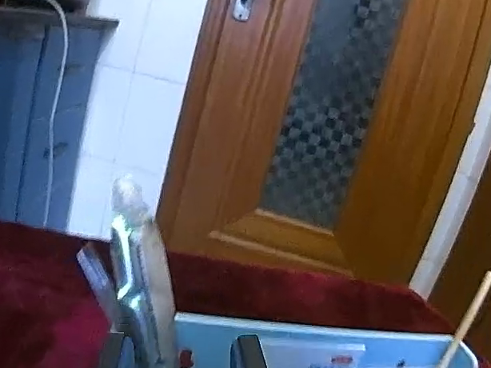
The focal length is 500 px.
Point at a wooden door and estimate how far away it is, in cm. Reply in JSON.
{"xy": [349, 9], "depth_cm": 126.3}
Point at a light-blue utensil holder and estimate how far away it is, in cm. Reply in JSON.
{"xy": [325, 361], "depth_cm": 23.0}
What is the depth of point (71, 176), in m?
1.55
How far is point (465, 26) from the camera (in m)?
1.21
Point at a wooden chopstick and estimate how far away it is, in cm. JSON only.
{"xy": [452, 349], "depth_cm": 23.8}
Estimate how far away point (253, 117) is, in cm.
141.4
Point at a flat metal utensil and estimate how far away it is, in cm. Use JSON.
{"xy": [145, 289], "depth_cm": 20.1}
